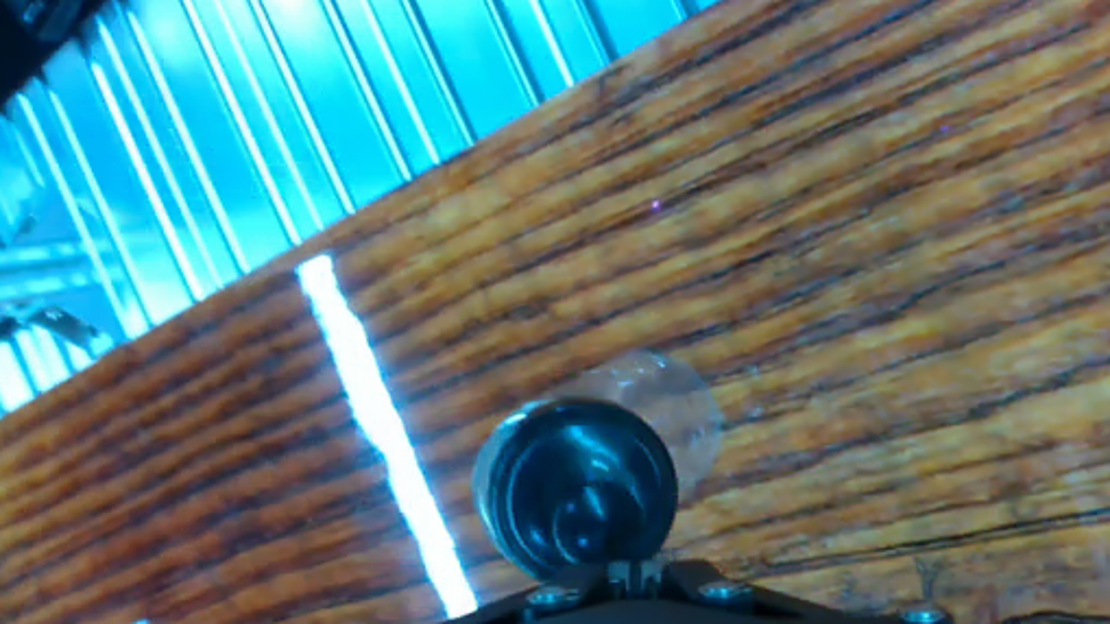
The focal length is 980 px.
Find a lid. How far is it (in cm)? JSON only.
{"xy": [576, 492], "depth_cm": 30.2}
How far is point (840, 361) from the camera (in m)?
0.398
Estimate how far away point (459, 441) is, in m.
0.485
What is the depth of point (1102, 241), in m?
0.350
